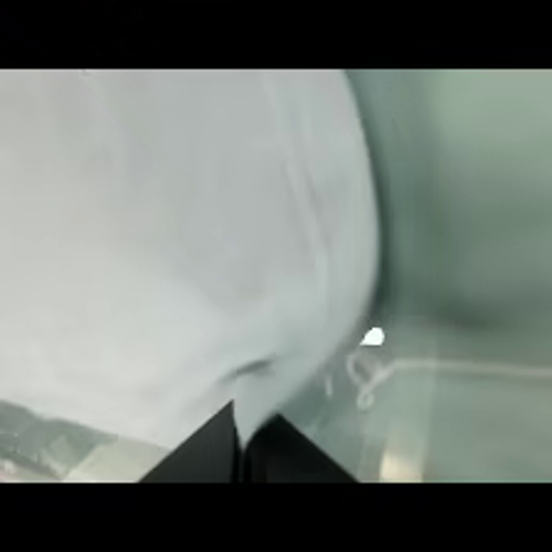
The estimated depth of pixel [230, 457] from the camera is 15.1 centimeters.
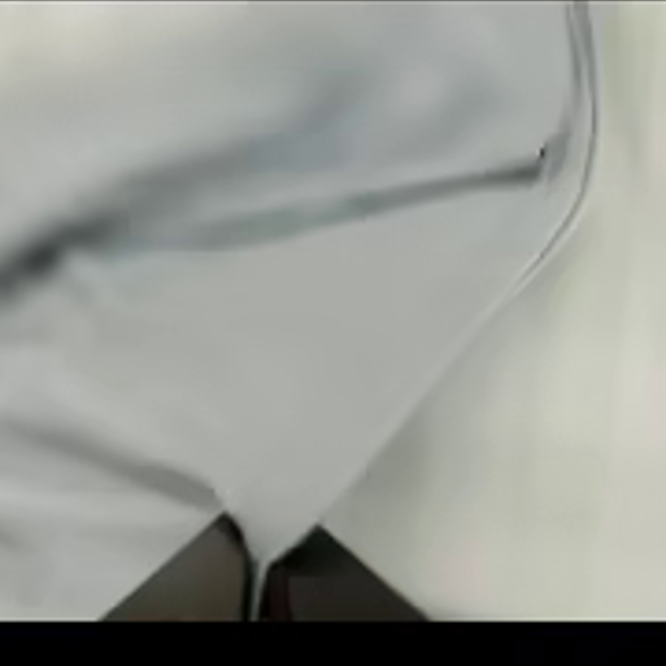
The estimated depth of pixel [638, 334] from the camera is 37.8 centimeters.
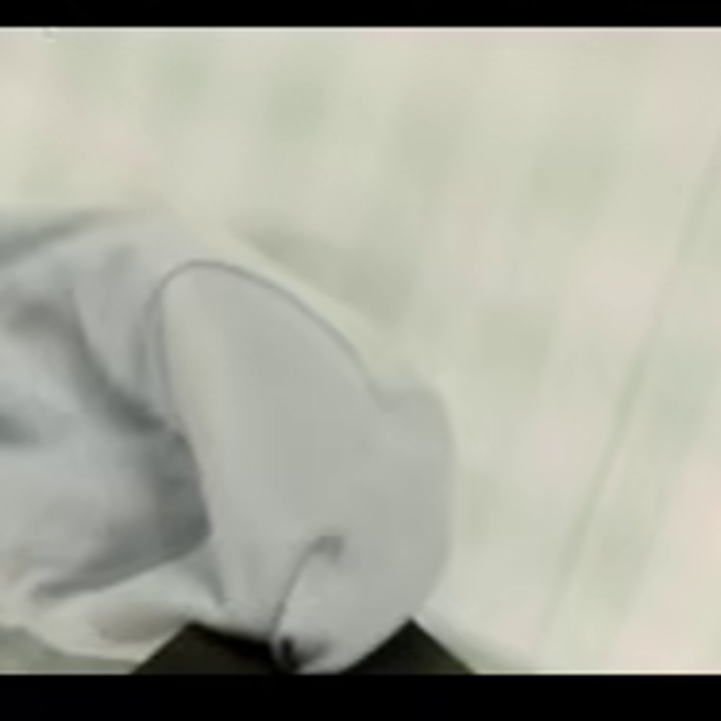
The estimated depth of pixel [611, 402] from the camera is 43.7 centimeters.
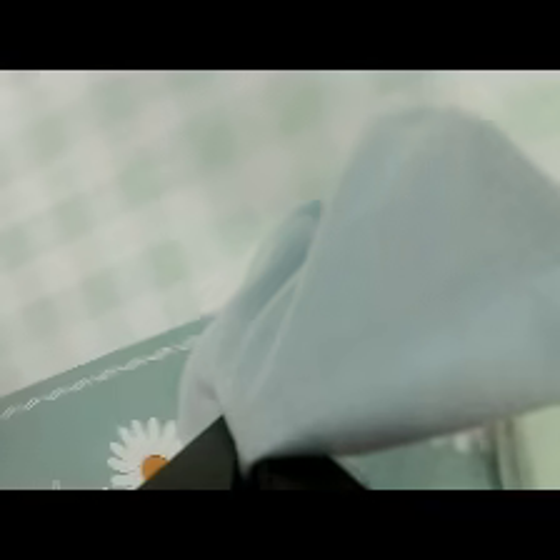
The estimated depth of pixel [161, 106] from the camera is 52.9 centimeters.
